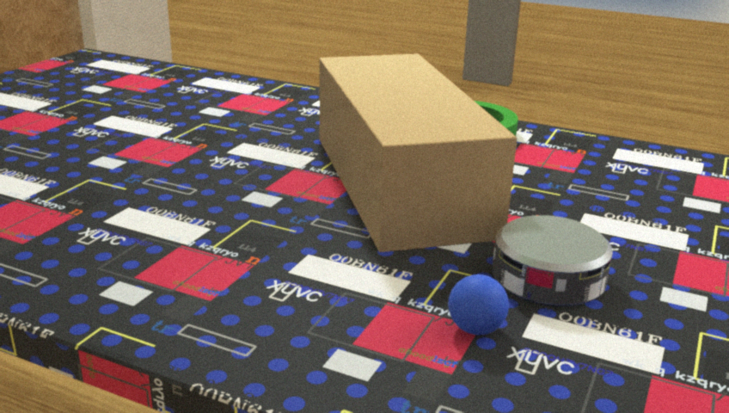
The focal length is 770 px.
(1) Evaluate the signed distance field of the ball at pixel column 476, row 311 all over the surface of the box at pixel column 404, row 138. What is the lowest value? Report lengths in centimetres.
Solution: 9.7
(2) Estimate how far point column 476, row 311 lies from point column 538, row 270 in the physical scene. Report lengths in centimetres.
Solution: 7.0
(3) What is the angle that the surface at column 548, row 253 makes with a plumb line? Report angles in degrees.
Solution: 90
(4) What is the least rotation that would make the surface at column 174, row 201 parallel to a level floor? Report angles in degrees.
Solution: 0
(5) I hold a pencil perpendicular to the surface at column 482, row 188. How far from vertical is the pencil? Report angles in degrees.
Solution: 90
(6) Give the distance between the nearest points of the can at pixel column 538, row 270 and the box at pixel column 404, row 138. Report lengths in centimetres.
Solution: 2.3
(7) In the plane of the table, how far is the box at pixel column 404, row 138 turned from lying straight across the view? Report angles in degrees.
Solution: 76
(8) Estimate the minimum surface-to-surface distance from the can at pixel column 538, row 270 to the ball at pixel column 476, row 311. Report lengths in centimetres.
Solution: 3.2
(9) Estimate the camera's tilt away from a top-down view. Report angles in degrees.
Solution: 64
